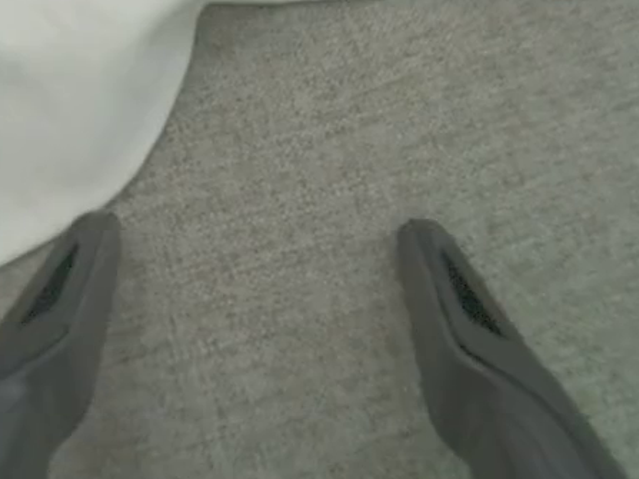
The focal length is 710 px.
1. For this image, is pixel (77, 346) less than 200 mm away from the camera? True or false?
true
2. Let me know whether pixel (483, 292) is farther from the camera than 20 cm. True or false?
false
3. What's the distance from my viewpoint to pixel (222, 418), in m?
It's roughly 0.101 m from the lens.
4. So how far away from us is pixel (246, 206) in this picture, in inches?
Approximately 4.3 in.
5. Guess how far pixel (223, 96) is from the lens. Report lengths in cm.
Looks like 11.4 cm.
